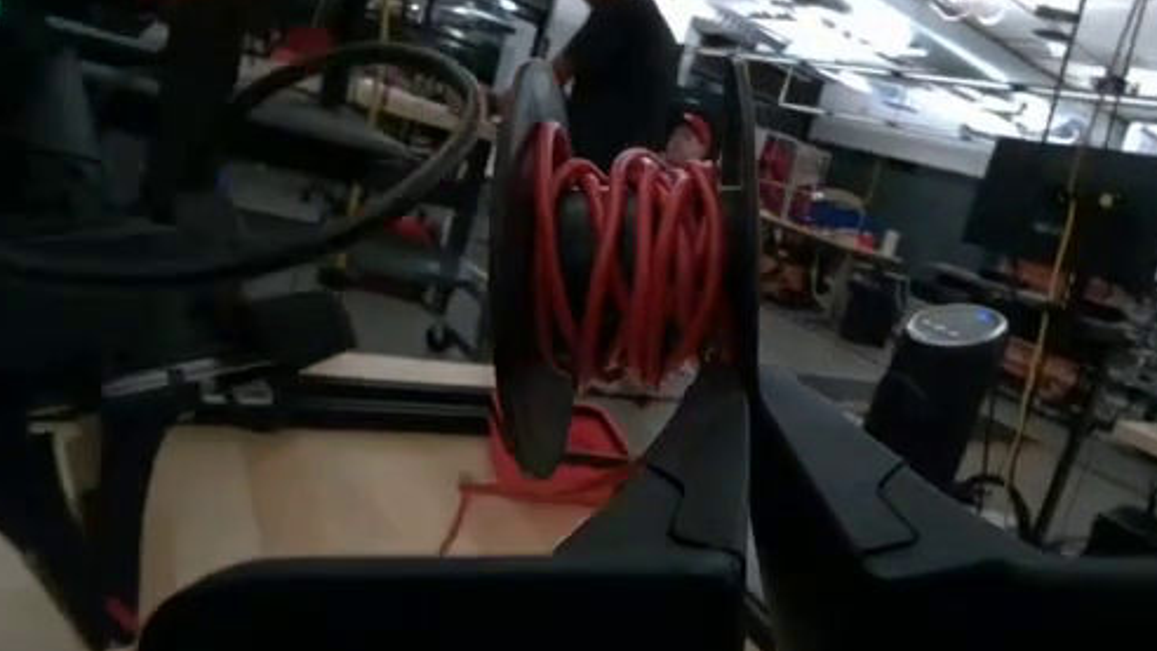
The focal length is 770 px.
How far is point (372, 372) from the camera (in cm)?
75.4
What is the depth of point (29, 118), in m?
0.23
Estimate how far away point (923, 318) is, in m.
1.02
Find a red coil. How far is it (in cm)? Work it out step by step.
Pixel: (661, 299)
Opposite edges: (534, 254), (725, 254)
Span in pixels = 725 - 534 = 191 px
Physical span ≈ 2.8 cm
Distance from the camera = focal length · physical span / span in pixels = 770 · 2.8 / 191 = 11.3 cm
